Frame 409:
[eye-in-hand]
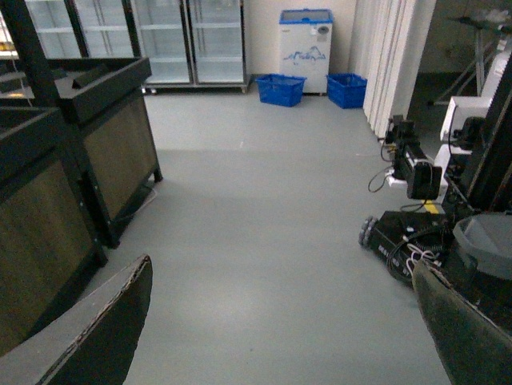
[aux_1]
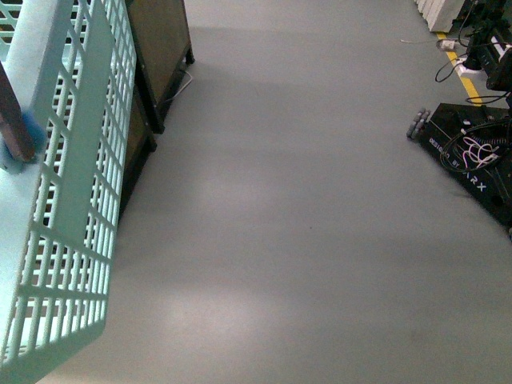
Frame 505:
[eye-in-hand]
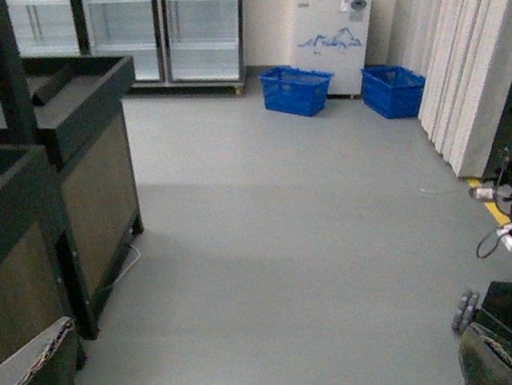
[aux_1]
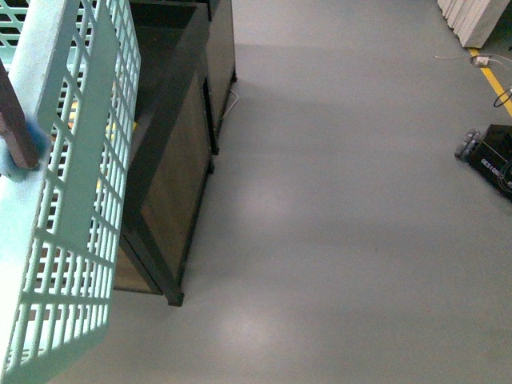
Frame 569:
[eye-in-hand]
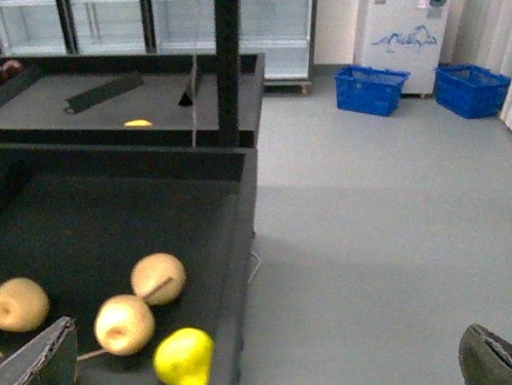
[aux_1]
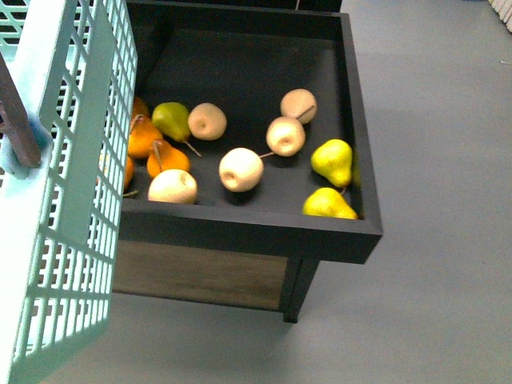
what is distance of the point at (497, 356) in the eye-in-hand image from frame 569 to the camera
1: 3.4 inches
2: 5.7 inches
1
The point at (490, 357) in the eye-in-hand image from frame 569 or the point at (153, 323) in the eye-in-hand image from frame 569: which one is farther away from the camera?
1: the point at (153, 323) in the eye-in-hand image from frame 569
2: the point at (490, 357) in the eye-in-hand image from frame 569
1
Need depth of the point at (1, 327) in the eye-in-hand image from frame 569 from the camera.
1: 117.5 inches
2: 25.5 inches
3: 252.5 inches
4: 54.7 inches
2
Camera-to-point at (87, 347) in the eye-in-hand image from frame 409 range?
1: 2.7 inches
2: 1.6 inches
1
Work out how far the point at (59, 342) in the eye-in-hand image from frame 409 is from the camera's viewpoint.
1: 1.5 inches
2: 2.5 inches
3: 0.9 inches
2
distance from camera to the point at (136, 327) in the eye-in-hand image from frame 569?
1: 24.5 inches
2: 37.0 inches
1
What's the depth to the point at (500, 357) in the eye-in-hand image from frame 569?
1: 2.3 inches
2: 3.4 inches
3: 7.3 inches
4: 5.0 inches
2
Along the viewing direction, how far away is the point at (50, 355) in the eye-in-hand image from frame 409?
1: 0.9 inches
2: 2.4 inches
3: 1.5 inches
2
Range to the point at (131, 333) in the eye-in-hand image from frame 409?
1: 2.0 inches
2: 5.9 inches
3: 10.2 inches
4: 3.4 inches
4
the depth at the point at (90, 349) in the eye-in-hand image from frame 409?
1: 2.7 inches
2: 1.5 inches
1
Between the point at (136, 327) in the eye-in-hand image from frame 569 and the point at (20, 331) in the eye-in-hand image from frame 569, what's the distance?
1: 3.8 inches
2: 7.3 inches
2
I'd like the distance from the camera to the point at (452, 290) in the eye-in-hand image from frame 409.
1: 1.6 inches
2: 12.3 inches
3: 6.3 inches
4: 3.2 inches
4
